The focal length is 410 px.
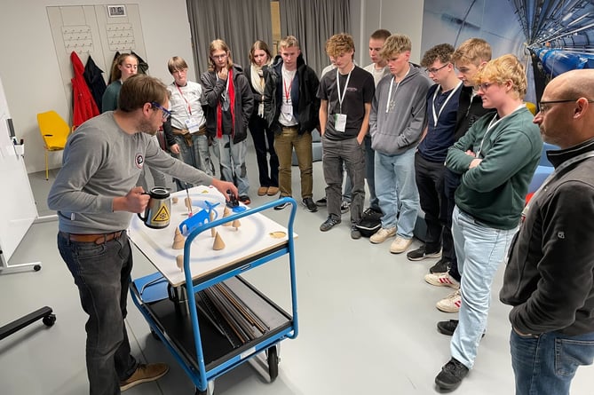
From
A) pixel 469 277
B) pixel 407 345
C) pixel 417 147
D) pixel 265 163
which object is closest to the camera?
pixel 469 277

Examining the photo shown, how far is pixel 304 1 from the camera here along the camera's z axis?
6.58 meters

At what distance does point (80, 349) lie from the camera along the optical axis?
7.79 feet

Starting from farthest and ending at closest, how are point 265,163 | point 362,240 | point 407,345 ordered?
point 265,163, point 362,240, point 407,345

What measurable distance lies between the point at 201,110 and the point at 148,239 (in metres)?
2.25

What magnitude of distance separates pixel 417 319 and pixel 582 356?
133 centimetres

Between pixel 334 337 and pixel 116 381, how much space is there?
1.15 meters

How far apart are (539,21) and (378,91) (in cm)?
243

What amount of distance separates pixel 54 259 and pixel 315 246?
2135mm

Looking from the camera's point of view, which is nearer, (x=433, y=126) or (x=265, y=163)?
(x=433, y=126)

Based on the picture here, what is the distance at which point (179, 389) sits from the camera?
6.77ft

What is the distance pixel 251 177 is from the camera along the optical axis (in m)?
5.14

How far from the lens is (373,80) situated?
10.7ft

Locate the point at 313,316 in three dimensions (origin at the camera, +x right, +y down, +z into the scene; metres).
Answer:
(0.10, 0.74, 2.56)

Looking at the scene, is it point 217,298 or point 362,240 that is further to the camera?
point 362,240

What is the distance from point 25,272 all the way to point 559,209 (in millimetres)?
3533

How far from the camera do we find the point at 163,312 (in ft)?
7.02

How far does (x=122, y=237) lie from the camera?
1783 mm

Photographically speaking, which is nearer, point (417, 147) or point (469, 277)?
point (469, 277)

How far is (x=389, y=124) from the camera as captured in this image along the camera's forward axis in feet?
10.1

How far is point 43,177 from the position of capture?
17.8 feet

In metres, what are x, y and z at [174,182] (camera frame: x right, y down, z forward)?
(-1.38, -0.17, 4.64)

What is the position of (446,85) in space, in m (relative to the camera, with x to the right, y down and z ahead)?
(0.92, -0.69, 2.55)
